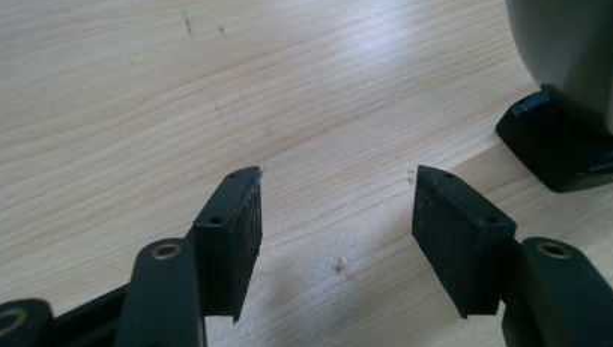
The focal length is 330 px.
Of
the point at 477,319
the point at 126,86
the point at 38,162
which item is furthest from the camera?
the point at 126,86

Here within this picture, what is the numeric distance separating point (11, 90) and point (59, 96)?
35 millimetres

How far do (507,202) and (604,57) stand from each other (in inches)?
3.26

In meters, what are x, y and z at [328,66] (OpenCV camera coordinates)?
(0.013, -0.066, 0.202)

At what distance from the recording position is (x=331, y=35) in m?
0.218

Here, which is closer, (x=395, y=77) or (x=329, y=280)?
(x=329, y=280)

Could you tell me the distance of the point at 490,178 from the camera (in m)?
0.154

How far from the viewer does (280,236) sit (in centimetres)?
14.4

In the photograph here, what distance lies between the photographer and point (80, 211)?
15.7cm

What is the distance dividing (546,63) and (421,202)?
0.182ft

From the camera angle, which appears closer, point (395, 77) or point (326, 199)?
point (326, 199)

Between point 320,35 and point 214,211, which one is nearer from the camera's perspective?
point 214,211

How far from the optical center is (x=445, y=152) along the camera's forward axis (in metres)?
0.163

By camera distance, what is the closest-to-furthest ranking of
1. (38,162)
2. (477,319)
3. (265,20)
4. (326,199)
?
1. (477,319)
2. (326,199)
3. (38,162)
4. (265,20)

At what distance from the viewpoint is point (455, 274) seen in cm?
8.0

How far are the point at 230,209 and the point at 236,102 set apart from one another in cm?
12.5

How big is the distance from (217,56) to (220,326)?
0.164 m

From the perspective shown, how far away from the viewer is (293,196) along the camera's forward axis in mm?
155

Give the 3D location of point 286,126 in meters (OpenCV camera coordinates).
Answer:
(-0.011, -0.025, 0.178)

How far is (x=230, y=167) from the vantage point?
0.544 ft

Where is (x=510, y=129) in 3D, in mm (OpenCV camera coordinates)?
(99, -21, 159)

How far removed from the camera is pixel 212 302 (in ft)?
0.247

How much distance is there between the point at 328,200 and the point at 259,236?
5.5 centimetres
